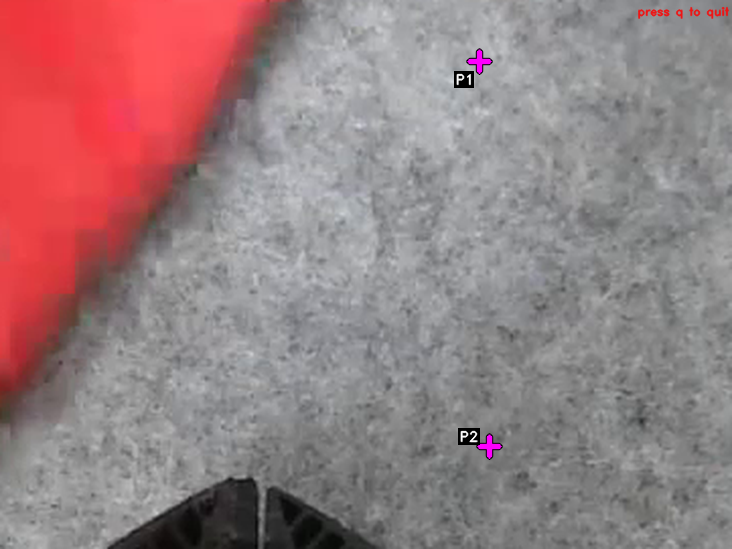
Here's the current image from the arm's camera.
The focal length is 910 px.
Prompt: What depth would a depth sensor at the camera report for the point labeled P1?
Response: Roughly 15.2 cm from the viewpoint.

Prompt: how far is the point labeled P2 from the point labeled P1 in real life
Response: Somewhere around 6.2 cm.

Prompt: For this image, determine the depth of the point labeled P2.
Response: 13.9 cm or so.

